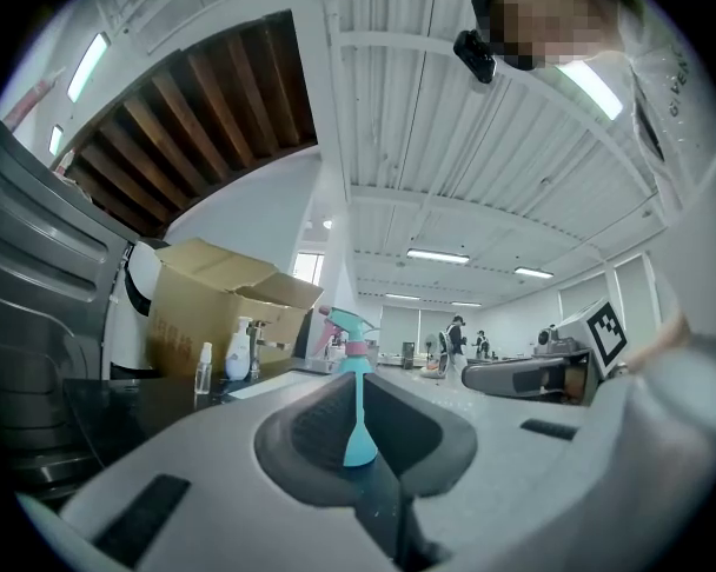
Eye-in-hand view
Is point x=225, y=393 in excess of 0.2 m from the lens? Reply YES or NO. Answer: YES.
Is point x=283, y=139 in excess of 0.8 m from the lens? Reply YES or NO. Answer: YES.
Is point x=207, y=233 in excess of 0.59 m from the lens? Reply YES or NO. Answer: YES.
